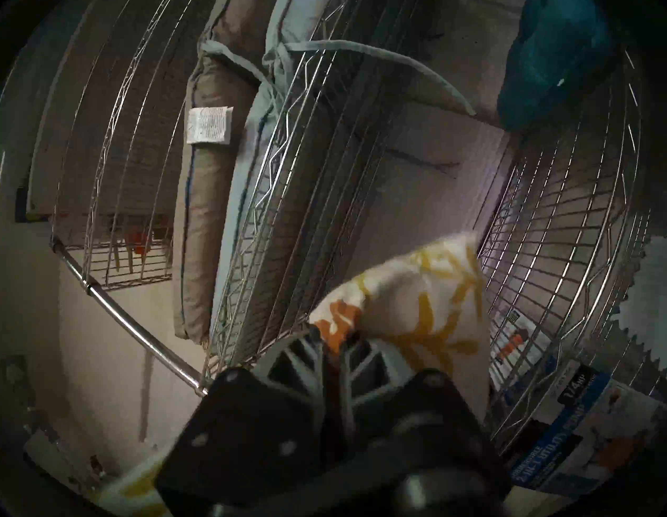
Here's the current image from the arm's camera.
* **the point at (240, 149) z distance from camera:** 36 cm
* **depth order the point at (354, 58) vs the point at (507, 26) - farther:** the point at (507, 26)
* **the fabric @ (406, 299) z distance from camera:** 11 cm
* **Distance (the point at (361, 38), the point at (354, 58)):** 3 cm
* **the point at (361, 38) depth estimate:** 36 cm
